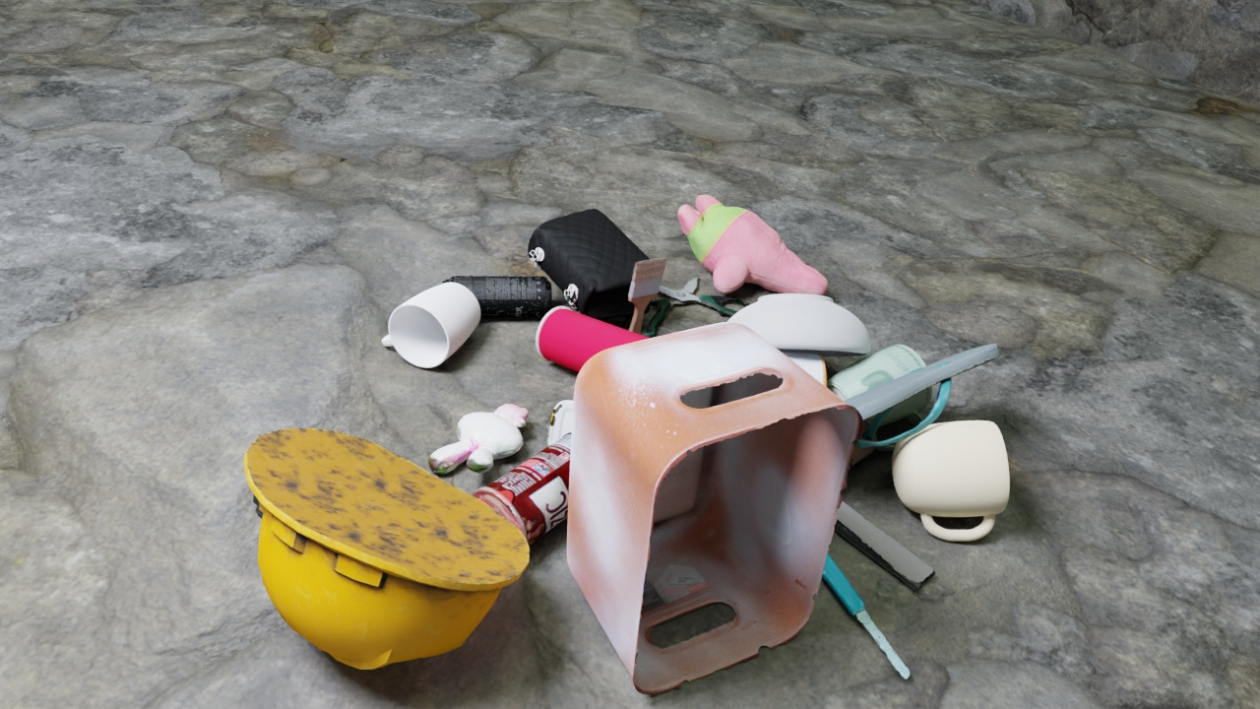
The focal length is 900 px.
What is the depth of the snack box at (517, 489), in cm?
86.3
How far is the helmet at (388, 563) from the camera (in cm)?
73.1
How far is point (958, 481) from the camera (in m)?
0.867
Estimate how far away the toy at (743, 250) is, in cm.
127.7
